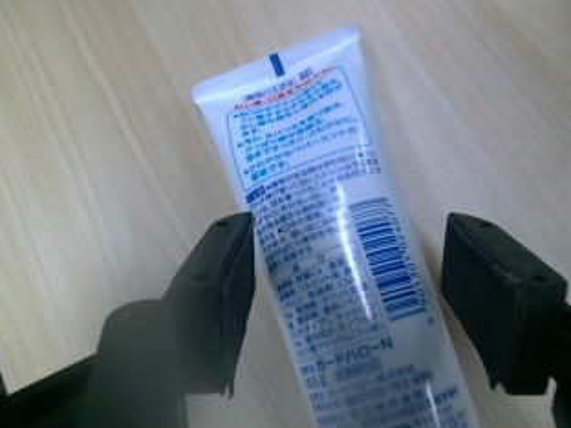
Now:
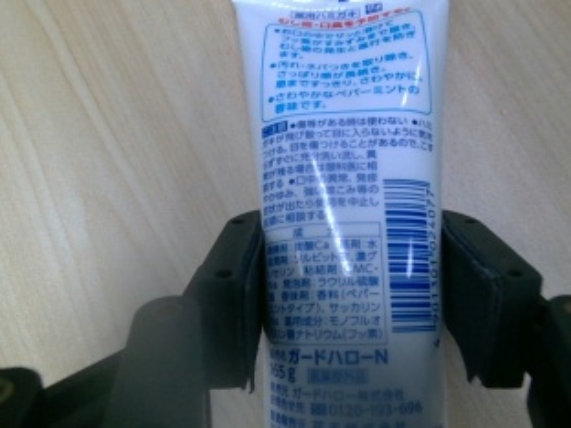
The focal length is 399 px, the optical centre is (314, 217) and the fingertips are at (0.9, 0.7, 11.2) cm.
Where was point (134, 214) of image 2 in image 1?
[173, 241]
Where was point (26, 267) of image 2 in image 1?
[84, 286]
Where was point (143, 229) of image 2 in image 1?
[180, 252]
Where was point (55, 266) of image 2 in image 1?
[108, 284]
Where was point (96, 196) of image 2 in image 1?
[142, 225]
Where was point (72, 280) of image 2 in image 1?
[121, 297]
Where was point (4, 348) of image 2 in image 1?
[65, 355]
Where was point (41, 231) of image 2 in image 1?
[96, 255]
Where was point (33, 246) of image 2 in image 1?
[90, 267]
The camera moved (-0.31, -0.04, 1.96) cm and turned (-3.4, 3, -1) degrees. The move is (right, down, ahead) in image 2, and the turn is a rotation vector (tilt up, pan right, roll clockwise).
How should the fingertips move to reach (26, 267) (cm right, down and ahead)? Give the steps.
Same point in image 1: (84, 286)
Lens distortion: small
Corrected for the turn = (84, 286) rotated by (3.4, -3, 1) degrees = (56, 259)
Disparity in x = 56 − 26 = 30 px
Pixels from centre = 56 − 314 = -258 px
Depth = (focal length × move right − pixels from centre × move ahead) ÷ disparity = (399 × (-0.31) − (-258) × 1.96) ÷ 30 = (-123.69 − (-505.68)) ÷ 30 = 381.99 ÷ 30 = 12.7 cm
Right of the camera = (x − centre x) × depth ÷ focal length = (26 − 314) × 12.7 ÷ 399 = -9.2 cm
Down from the camera = (y − centre y) × depth ÷ focal length = (267 − 217) × 12.7 ÷ 399 = 1.6 cm
Offset = (right, down, depth) − fingertips = (-9.2, 1.6, 12.7) − (0.9, 0.7, 11.2) = (-10.1, 0.9, 1.5) cm
Between the fingers? no
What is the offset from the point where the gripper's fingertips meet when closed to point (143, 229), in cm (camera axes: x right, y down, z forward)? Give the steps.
Same point in image 1: (180, 252)
Lens distortion: small, but the shift is too small to rely on once the turn is undone
Depth by eye ≈ 12.1 cm
Right of the camera = (x − centre x) × depth ÷ focal length = (143 − 314) × 12.1 ÷ 399 = -5.2 cm
Down from the camera = (y − centre y) × depth ÷ focal length = (229 − 217) × 12.1 ÷ 399 = 0.4 cm
Offset = (right, down, depth) − fingertips = (-5.2, 0.4, 12.1) − (0.9, 0.7, 11.2) = (-6.1, -0.3, 0.9) cm
Between the fingers? no
